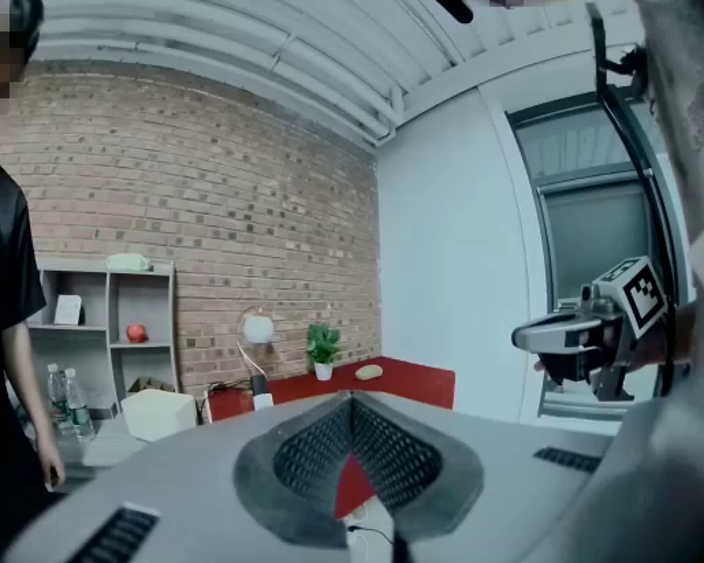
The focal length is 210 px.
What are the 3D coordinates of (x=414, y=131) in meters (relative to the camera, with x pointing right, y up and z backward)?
(0.557, 1.321, -1.564)

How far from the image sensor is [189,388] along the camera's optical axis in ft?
2.418

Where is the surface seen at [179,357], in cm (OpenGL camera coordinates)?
(-78.5, -34.2, -73.5)

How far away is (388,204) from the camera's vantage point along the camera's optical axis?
1.716 meters

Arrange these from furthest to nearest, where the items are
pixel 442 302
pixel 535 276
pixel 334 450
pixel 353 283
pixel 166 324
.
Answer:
1. pixel 353 283
2. pixel 442 302
3. pixel 535 276
4. pixel 166 324
5. pixel 334 450

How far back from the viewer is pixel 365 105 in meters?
1.475

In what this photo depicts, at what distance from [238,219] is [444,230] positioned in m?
1.289

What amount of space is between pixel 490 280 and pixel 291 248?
1.199 metres

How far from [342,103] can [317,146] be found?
1.187 ft

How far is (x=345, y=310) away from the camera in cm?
142.9

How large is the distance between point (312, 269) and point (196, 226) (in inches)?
27.39

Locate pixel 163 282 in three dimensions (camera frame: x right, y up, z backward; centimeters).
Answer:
(-83.2, 0.5, -71.6)

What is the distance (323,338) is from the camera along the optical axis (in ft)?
3.679

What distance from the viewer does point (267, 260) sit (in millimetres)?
1082

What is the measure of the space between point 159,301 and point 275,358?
65.2cm

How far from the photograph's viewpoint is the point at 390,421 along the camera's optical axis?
0.075 meters

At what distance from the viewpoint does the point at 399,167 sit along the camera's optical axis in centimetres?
165.7

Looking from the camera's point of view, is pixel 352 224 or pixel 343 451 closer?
pixel 343 451

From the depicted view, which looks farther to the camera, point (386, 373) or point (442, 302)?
point (442, 302)

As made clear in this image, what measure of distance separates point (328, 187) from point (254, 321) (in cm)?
107.5

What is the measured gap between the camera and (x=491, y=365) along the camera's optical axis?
1.030 metres

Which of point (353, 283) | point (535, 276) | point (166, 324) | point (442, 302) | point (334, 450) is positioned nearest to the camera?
point (334, 450)

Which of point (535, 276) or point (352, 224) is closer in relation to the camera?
point (535, 276)
